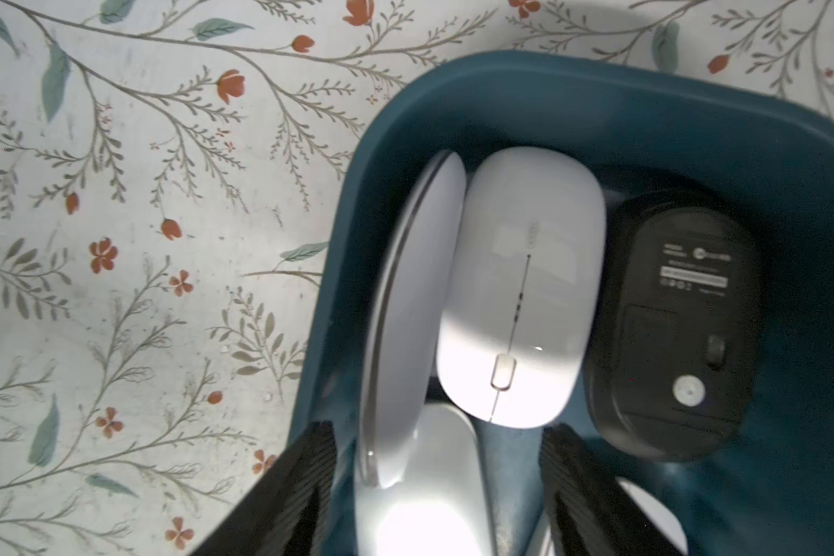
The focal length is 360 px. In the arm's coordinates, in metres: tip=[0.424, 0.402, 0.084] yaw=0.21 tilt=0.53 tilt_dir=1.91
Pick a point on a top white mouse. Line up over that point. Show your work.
Top white mouse: at (518, 311)
Where the gripper would land: (454, 382)
Gap right in the image ≈ 0.024 m
Gap up in the image ≈ 0.029 m
Image right, in the arm's axes = (cos(yaw), sin(yaw)) = (cos(0.21), sin(0.21)) = (0.978, 0.208)
Image up, in the arm's axes = (-sin(yaw), cos(yaw)) = (-0.208, 0.978)
Move = gap right × image right + gap up × image up = 0.024 × (0.978, 0.208) + 0.029 × (-0.208, 0.978) = (0.017, 0.033) m
Target = tip + move = (0.424, 0.402) + (0.017, 0.033) = (0.441, 0.435) m
Distance to move = √(0.017² + 0.033²) = 0.037 m
Lined up before moving (within 0.02 m)? 0.037 ≥ 0.02, so no
